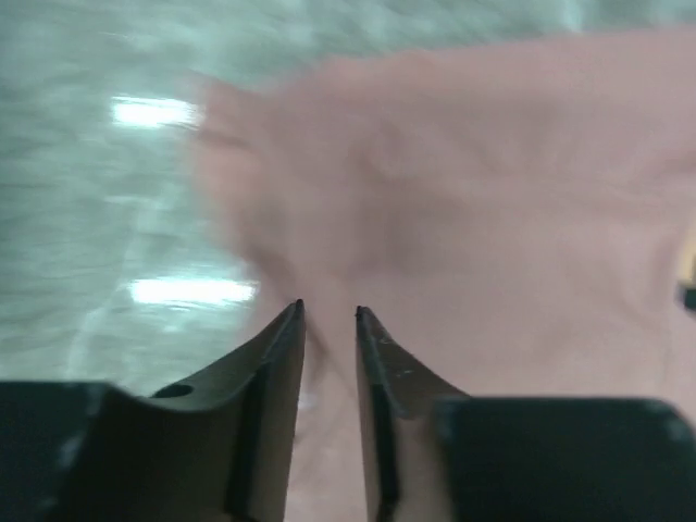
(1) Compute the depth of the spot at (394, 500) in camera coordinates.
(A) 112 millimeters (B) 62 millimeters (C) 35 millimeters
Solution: B
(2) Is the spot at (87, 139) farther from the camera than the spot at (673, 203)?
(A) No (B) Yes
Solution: A
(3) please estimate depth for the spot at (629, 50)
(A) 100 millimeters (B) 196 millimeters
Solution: B
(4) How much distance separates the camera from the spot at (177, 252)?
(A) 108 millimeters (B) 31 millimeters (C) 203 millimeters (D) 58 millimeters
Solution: C
